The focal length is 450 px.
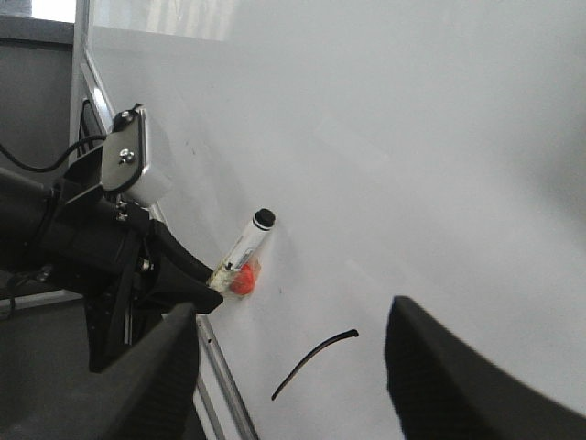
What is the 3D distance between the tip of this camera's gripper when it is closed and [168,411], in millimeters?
41

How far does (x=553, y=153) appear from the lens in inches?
6.39

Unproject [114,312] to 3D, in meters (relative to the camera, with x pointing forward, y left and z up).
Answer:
(0.256, 0.103, -0.058)

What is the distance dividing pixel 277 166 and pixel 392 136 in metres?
0.11

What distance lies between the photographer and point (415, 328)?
93 millimetres

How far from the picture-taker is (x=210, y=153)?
39.9 centimetres

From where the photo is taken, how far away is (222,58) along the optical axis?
14.32 inches

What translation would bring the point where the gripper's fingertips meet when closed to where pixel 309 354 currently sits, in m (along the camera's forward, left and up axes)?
(0.179, -0.007, -0.063)

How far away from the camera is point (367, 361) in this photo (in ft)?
0.82

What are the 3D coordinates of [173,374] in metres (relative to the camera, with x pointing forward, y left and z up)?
(0.088, 0.024, -0.032)

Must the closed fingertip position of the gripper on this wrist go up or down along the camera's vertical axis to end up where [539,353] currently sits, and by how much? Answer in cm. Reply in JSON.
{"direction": "down", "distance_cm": 2.2}

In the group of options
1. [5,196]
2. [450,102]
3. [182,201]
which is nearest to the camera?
[450,102]

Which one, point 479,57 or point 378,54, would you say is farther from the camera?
point 378,54

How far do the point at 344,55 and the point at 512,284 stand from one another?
145 mm

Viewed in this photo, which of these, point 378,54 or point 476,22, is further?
point 378,54

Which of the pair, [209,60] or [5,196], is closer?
[5,196]

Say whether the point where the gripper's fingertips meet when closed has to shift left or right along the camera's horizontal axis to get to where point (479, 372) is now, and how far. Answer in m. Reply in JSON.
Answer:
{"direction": "right", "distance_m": 0.031}

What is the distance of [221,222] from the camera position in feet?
1.28

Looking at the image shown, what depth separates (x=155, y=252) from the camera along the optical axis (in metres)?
0.30

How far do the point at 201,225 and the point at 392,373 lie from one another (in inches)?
13.28

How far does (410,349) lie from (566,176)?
0.10m

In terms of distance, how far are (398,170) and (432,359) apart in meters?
0.15

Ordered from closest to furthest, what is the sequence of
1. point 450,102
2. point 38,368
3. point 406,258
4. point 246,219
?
point 450,102
point 406,258
point 246,219
point 38,368

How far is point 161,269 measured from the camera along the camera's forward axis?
0.29 m

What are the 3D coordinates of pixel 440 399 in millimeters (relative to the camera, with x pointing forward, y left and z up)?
(80, -25, -33)

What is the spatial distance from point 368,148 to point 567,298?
0.12 m

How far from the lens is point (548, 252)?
0.17 meters
